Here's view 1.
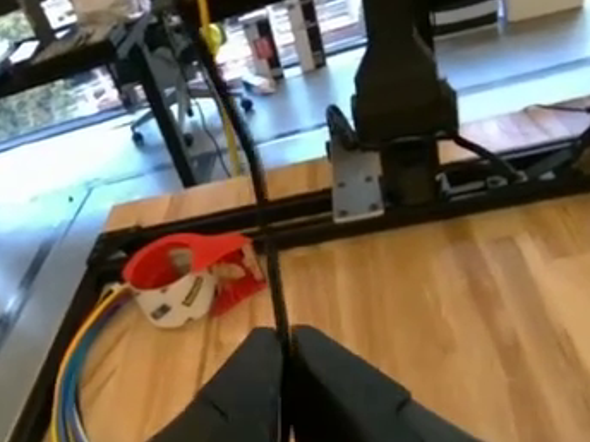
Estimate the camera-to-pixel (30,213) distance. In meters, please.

~2.766 m.

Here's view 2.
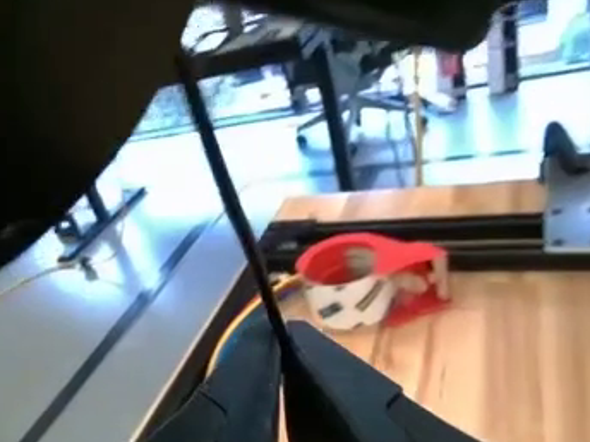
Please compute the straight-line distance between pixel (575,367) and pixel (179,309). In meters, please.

~1.786 m.

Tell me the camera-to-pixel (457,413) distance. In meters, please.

~0.414 m.

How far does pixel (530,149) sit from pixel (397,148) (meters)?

~0.563 m.

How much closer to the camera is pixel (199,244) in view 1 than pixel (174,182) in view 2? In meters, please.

2.677 m.

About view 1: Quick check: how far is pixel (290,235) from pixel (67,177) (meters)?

~2.755 m.

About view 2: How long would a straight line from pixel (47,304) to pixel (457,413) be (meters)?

~2.279 m.

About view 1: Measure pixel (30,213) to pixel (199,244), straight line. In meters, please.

~2.576 m.

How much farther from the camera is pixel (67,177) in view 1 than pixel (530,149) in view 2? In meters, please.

0.504 m.

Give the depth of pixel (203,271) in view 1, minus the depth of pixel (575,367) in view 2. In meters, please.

0.095 m.

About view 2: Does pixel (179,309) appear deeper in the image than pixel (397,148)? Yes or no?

No.

